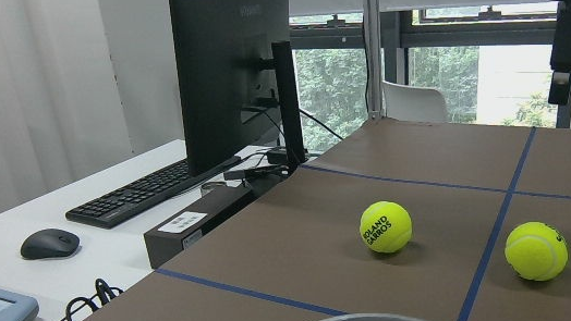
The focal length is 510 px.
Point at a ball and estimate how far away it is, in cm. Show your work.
Pixel: (535, 247)
Edges: (536, 222), (536, 280)
Apparent size = 280 − 222 = 58 px
Physical size ≈ 6.6 cm
Distance = focal length × physical size ÷ apparent size = 510 × 6.6 ÷ 58 = 58.0 cm
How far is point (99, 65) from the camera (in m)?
2.11
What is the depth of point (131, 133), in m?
2.21
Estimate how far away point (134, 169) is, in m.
1.40
